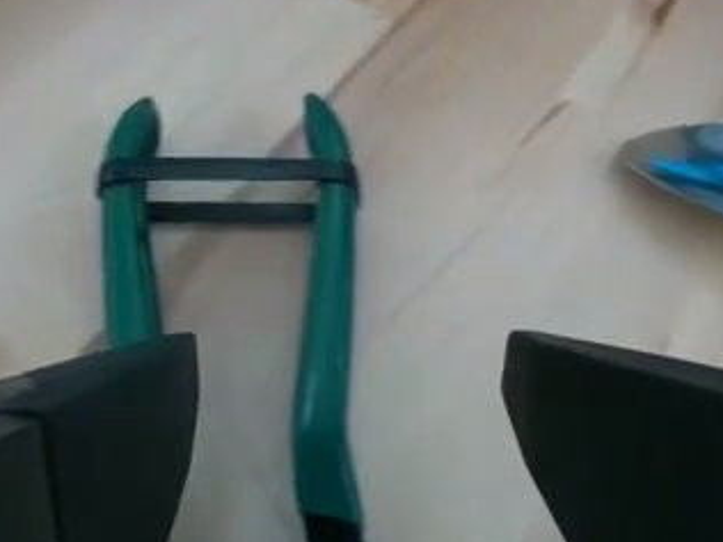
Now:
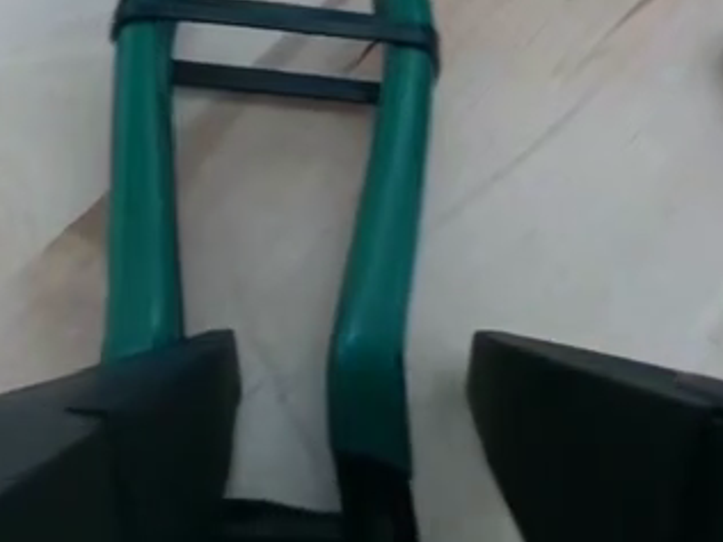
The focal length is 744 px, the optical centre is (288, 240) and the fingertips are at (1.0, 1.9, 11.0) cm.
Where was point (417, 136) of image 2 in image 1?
[345, 254]
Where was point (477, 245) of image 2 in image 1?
[410, 346]
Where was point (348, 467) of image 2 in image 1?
[314, 524]
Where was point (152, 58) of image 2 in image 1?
[130, 211]
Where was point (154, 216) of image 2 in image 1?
[140, 335]
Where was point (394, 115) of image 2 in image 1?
[326, 239]
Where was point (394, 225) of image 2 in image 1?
[332, 325]
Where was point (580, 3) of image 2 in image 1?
[492, 125]
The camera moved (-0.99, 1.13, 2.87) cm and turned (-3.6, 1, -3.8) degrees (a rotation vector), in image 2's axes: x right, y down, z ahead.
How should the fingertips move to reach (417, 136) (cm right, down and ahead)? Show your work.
Same point in image 1: (345, 254)
Lens distortion: small
Corrected for the turn = (345, 254) rotated by (3.6, -1, 3.8) degrees = (332, 211)
Shift in x = 332 - 417 = -85 px
Pixels from centre = 332 - 288 = 44 px
Depth = (focal length * move right - pixels from centre * move ahead) / shift = (744 * (-0.99) - 44 * 2.87) / (-85) = (-736.56 - 126.28) / (-85) = -862.84 / (-85) = 10.2 cm
Right of the camera = (x - centre x) * depth / focal length = (417 - 288) * 10.2 / 744 = 1.8 cm
Down from the camera = (y - centre y) * depth / focal length = (136 - 240) * 10.2 / 744 = -1.4 cm
From the fingertips = (right, down, depth) - fingertips = (1.8, -1.4, 10.2) - (1.0, 1.9, 11.0) = (0.8, -3.3, -0.8) cm
If I closed now, would that point be between the fingertips? no
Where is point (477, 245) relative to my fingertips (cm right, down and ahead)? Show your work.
Same point in image 1: (410, 346)
Lens distortion: small
Corrected for the turn = (410, 346) rotated by (3.6, -1, 3.8) degrees = (390, 306)
Shift in x = 390 - 477 = -87 px
Pixels from centre = 390 - 288 = 102 px
Depth = (focal length * move right - pixels from centre * move ahead) / shift = (744 * (-0.99) - 102 * 2.87) / (-87) = (-736.56 - 292.74) / (-87) = -1029.3 / (-87) = 11.8 cm
Right of the camera = (x - centre x) * depth / focal length = (477 - 288) * 11.8 / 744 = 3.0 cm
Down from the camera = (y - centre y) * depth / focal length = (245 - 240) * 11.8 / 744 = 0.1 cm
From the fingertips = (right, down, depth) - fingertips = (3.0, 0.1, 11.8) - (1.0, 1.9, 11.0) = (2.0, -1.8, 0.8) cm
If I closed now, would that point be between the fingertips? maybe
